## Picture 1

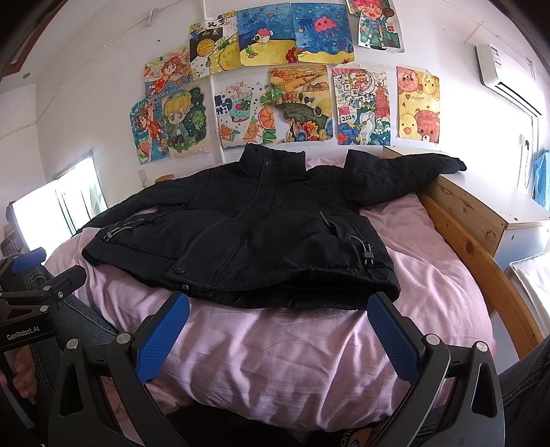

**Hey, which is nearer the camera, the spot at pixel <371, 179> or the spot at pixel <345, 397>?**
spot at pixel <345, 397>

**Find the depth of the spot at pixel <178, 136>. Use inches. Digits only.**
35.7

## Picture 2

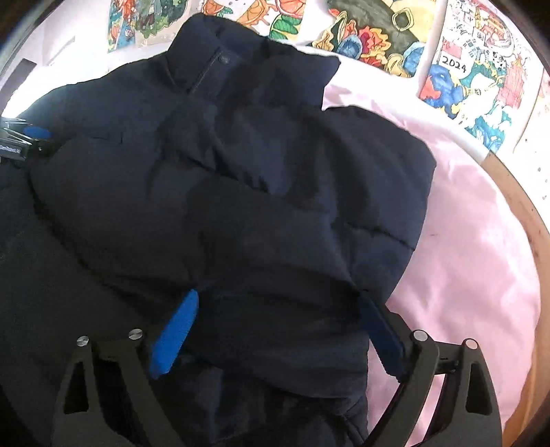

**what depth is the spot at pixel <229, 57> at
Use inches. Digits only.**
6.7

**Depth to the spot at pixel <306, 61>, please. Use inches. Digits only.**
6.7

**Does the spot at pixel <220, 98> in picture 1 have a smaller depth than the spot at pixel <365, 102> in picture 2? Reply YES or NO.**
NO

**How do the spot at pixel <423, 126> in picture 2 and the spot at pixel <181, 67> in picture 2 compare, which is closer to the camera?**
spot at pixel <181, 67> in picture 2

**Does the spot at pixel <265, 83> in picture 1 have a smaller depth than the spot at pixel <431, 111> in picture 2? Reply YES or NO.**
NO

